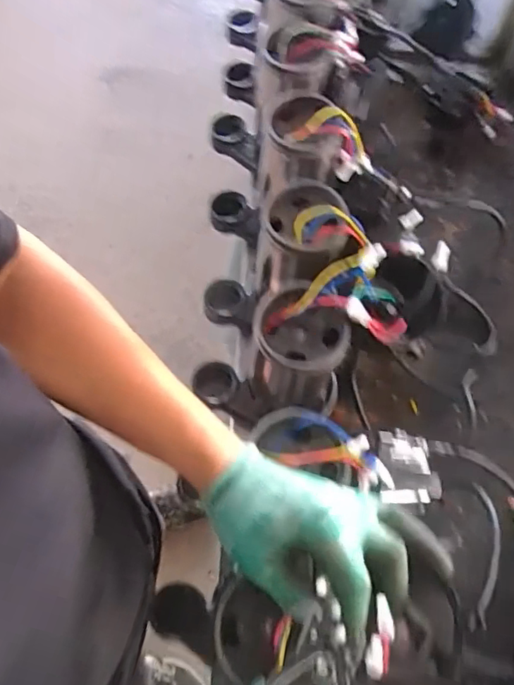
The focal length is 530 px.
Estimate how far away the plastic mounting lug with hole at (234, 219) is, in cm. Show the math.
Opposite edges: (216, 194), (254, 247)
Physical size ≈ 9.2 cm
Size in the image = sqrt((254 - 216)^2 + (247 - 194)^2) = 65 px
Depth = focal length * physical size / size in the image = 530 * 9.2 / 65 = 75.0 cm
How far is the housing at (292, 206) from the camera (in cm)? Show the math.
Opposite edges: (262, 210), (347, 209)
Physical size ≈ 9.2 cm
Size in the image = sqrt((347 - 262)^2 + (210 - 209)^2) = 85 px
Depth = focal length * physical size / size in the image = 530 * 9.2 / 85 = 57.4 cm
